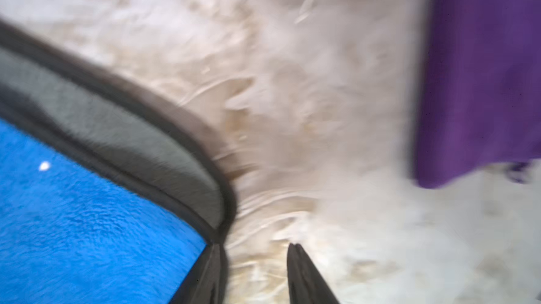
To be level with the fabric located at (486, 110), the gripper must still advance 8.4 centimeters.
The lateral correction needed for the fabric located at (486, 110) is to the right.
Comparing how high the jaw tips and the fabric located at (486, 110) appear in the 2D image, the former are lower.
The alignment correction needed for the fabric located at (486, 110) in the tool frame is 17.2 centimeters to the right and 3.6 centimeters up.
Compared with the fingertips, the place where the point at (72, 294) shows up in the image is lower.
